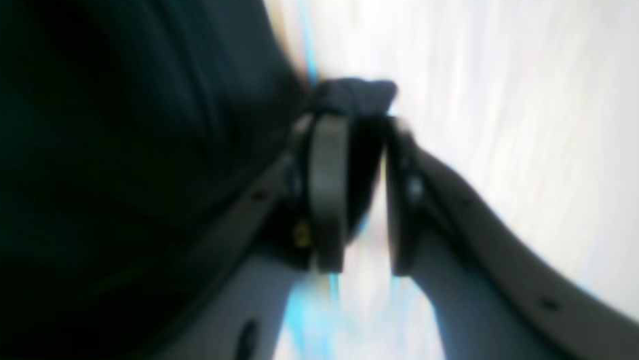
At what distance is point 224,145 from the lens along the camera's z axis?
0.14m

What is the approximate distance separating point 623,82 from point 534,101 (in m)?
0.07

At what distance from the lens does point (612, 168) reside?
0.20 meters

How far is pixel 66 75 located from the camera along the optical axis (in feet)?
0.42

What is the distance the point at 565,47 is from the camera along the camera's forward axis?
0.18m

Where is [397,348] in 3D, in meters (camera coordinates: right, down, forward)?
(0.038, 0.081, 0.180)

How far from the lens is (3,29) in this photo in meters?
0.12

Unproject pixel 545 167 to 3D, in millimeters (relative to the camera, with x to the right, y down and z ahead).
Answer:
(120, -7, 186)

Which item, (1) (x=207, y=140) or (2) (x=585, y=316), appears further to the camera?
(1) (x=207, y=140)

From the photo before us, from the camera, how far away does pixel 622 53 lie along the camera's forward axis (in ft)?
0.61

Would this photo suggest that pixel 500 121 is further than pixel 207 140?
Yes

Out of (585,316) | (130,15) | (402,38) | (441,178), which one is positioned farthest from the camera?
(402,38)

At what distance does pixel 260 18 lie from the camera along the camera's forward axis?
0.13 meters

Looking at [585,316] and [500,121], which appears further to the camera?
[500,121]

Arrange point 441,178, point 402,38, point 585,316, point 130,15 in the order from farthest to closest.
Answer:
1. point 402,38
2. point 130,15
3. point 441,178
4. point 585,316

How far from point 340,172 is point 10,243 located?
0.395 ft

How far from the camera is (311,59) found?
146 mm

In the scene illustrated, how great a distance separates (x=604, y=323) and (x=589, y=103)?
18.5 centimetres

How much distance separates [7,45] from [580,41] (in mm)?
240

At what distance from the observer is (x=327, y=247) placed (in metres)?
0.10

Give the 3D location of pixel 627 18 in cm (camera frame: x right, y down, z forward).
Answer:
(16.9, -8.9, 18.3)

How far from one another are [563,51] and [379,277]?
148 millimetres

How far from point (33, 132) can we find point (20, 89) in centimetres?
1.4
